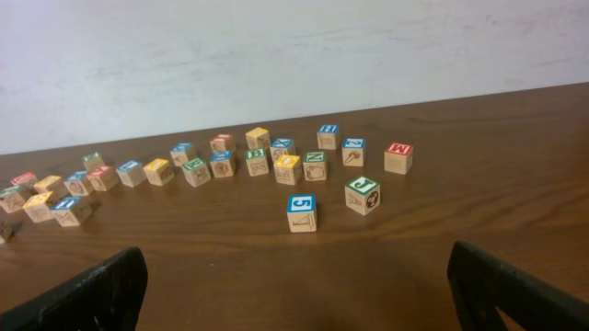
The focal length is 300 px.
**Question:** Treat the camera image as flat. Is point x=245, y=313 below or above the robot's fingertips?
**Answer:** below

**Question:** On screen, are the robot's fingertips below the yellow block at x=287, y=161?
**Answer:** yes

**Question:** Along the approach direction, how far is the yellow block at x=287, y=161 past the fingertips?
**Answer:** 12.1 in

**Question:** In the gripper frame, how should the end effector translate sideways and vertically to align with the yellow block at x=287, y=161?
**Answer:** 0.3 in left and 3.8 in down

